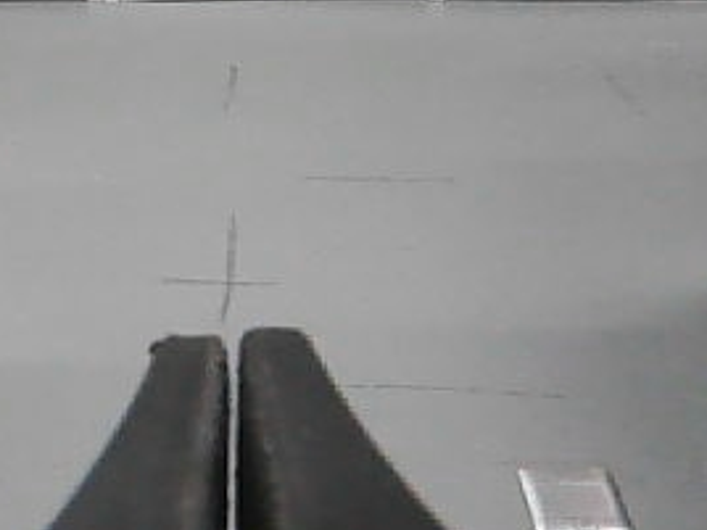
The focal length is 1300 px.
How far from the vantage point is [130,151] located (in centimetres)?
255.6

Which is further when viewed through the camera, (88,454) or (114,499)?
(88,454)

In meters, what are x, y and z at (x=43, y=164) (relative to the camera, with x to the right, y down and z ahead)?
(-0.602, -0.191, 2.493)

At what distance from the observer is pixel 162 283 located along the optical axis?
2.101m

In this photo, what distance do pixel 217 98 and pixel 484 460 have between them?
1328 millimetres

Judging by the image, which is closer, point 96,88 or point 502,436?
point 502,436

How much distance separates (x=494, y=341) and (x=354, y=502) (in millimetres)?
1915

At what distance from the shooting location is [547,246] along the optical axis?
7.408 ft

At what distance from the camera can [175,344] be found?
0.113m

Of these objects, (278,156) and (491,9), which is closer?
(278,156)

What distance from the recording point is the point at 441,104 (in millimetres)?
2829

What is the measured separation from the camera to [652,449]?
177.6 cm

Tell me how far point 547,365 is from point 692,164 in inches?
32.13

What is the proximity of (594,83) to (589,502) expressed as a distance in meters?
1.488

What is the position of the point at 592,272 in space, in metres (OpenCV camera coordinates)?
(0.383, 0.009, 2.190)

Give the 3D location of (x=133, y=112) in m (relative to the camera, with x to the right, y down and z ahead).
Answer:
(-0.468, -0.323, 2.736)

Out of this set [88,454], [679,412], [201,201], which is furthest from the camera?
[201,201]

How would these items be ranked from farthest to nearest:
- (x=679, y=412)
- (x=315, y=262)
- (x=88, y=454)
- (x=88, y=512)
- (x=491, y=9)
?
(x=491, y=9) > (x=315, y=262) > (x=679, y=412) > (x=88, y=454) > (x=88, y=512)

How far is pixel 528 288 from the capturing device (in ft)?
6.987

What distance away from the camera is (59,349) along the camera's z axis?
1.918 m

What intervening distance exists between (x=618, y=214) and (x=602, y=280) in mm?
252

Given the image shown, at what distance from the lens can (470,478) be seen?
1.703 meters

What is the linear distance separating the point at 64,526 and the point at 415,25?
3.298 m
